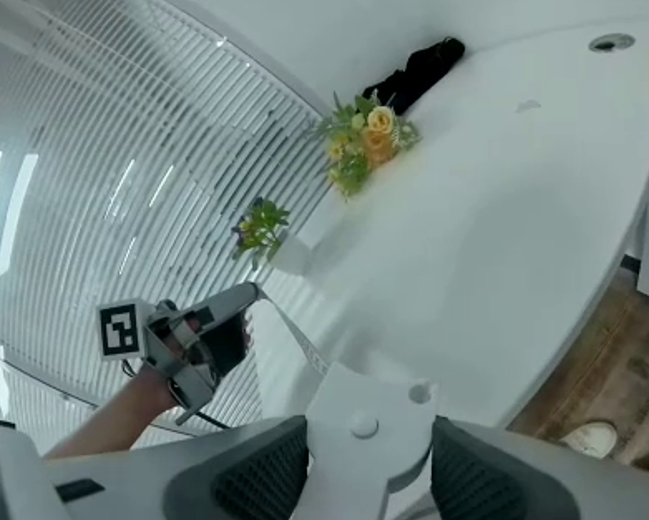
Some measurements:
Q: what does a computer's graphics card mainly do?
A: renders images for the display
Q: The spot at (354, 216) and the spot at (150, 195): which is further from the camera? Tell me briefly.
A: The spot at (150, 195).
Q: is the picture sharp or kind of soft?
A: it's fairly bright but a bit soft, with fine details looking blurry.
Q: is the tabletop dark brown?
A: no, it's white
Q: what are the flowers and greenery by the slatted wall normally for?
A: they're normally used as decoration to brighten up a space.
